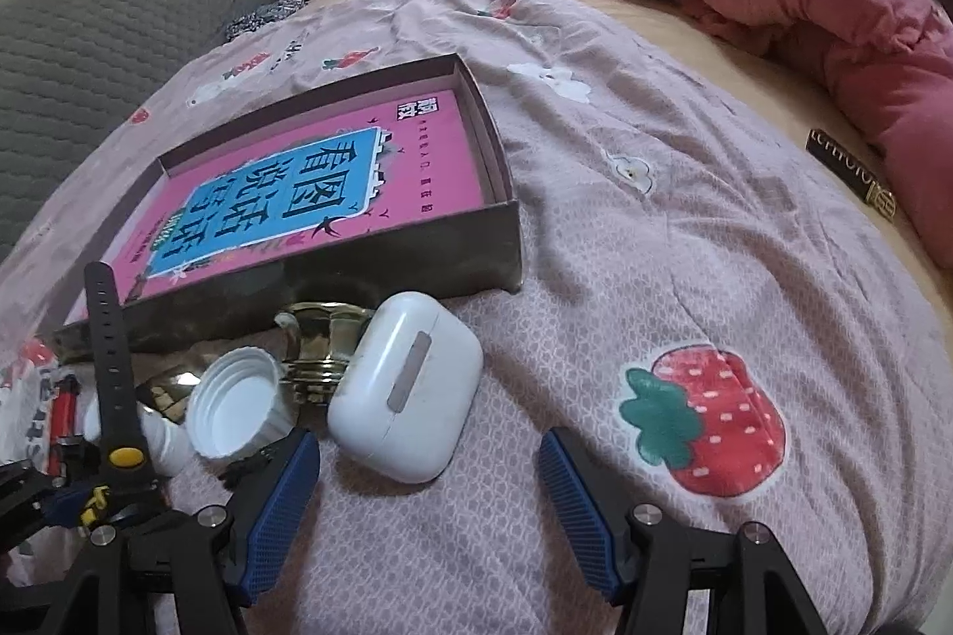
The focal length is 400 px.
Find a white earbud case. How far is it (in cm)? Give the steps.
Position in the image: (408, 389)
Endpoints: (371, 468), (448, 312)
Size in the image = √((448 - 371)² + (468 - 312)²) = 174 px
True size ≈ 5.3 cm
Depth = focal length × true size / size in the image = 400 × 5.3 / 174 = 12.2 cm
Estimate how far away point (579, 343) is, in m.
0.129
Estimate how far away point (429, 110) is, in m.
0.262
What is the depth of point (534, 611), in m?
0.089
